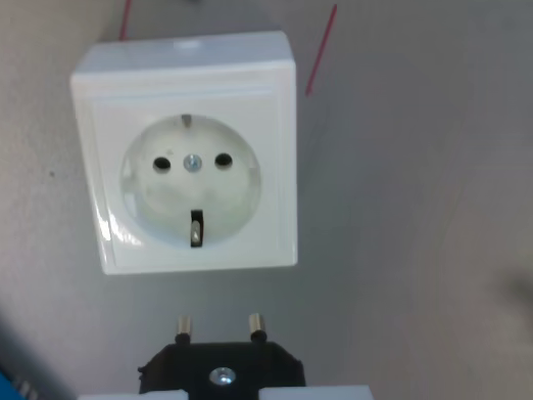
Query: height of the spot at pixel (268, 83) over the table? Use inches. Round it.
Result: 2
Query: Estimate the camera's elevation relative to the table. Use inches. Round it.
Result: 8
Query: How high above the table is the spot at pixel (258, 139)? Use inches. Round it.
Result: 2
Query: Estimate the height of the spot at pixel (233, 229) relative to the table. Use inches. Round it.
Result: 2
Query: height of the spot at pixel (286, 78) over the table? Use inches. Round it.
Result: 2
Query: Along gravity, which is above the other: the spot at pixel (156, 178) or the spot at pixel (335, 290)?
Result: spot at pixel (156, 178)
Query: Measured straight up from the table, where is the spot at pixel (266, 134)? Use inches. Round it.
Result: 2
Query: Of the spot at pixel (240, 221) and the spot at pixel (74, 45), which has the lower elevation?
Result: spot at pixel (74, 45)
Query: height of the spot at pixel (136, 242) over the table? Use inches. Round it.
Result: 2
